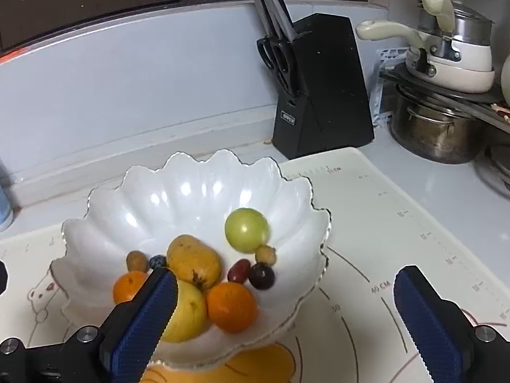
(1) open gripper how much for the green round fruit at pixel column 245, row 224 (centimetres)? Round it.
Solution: 5 centimetres
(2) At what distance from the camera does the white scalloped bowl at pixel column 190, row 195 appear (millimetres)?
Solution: 385 millimetres
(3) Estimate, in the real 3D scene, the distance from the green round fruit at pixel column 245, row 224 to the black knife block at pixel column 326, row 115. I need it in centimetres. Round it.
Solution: 24 centimetres
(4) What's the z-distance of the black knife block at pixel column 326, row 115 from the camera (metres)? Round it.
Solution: 0.48 metres
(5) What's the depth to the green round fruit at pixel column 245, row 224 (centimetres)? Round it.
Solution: 32 centimetres
